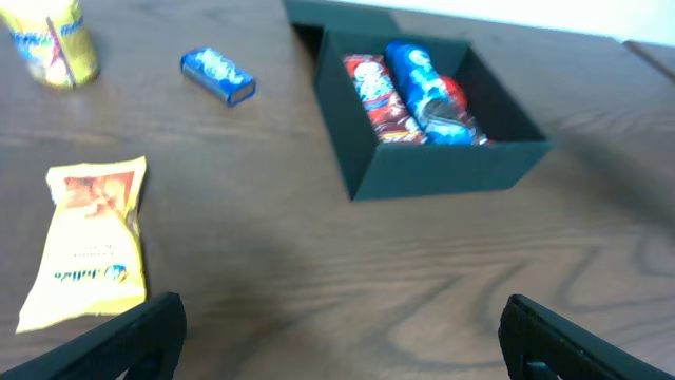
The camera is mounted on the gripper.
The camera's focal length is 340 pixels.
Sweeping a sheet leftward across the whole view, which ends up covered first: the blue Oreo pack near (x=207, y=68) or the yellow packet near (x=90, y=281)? The blue Oreo pack
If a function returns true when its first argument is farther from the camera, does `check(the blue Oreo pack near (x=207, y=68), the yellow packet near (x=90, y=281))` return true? Yes
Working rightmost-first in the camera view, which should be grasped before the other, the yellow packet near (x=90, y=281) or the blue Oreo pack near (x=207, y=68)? The blue Oreo pack
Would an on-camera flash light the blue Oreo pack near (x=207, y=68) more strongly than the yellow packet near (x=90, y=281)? No
